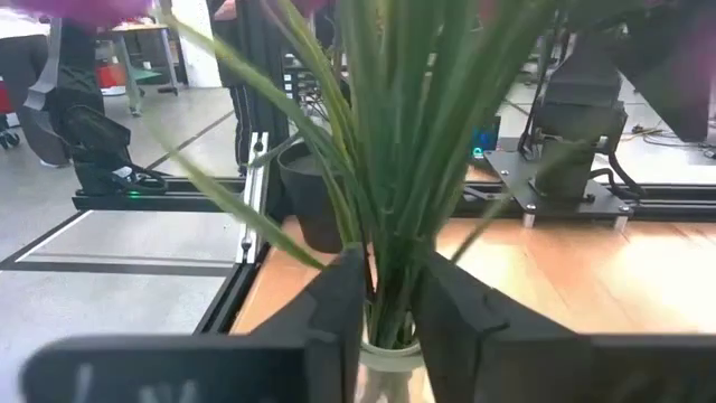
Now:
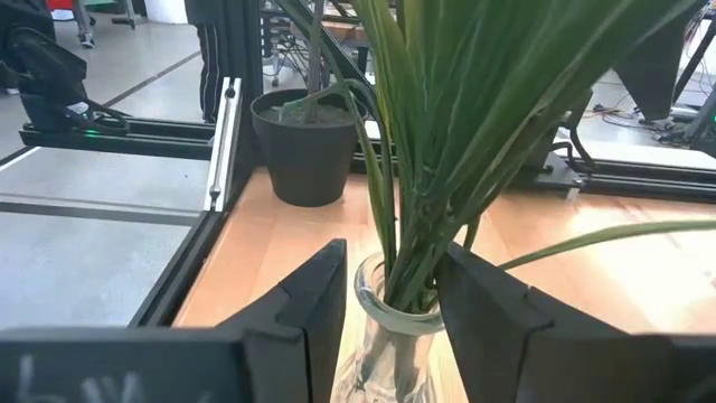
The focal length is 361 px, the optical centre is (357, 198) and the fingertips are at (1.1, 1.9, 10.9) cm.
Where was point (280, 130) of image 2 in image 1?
[306, 179]
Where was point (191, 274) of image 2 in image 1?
[226, 325]
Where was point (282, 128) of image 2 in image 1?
[307, 177]
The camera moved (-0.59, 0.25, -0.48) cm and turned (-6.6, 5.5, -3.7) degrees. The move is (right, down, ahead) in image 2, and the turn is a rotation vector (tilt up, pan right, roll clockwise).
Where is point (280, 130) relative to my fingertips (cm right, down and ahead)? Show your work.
Match in image 1: (306, 179)
Lens distortion: small
With the camera's turn undone = (306, 179) rotated by (6.6, -5.5, 3.7) degrees = (272, 132)
Disparity in x = 272 - 280 = -8 px, too small to triangulate
Estimated depth ≈ 34.7 cm
Right of the camera = (x - centre x) * depth / focal length = (280 - 357) * 34.7 / 361 = -7.4 cm
Down from the camera = (y - centre y) * depth / focal length = (130 - 198) * 34.7 / 361 = -6.5 cm
Offset = (right, down, depth) - fingertips = (-7.4, -6.5, 34.7) - (1.1, 1.9, 10.9) = (-8.5, -8.4, 23.8) cm
Between the fingers? no
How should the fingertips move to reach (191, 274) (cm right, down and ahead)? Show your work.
Match in image 1: (226, 325)
Lens distortion: small
With the camera's turn undone = (226, 325) rotated by (6.6, -5.5, 3.7) degrees = (183, 274)
Disparity in x = 183 - 191 = -8 px, too small to triangulate
Estimated depth ≈ 30.0 cm
Right of the camera = (x - centre x) * depth / focal length = (191 - 357) * 30.0 / 361 = -13.8 cm
Down from the camera = (y - centre y) * depth / focal length = (274 - 198) * 30.0 / 361 = 6.3 cm
Offset = (right, down, depth) - fingertips = (-13.8, 6.3, 30.0) - (1.1, 1.9, 10.9) = (-14.9, 4.4, 19.1) cm
Between the fingers? no
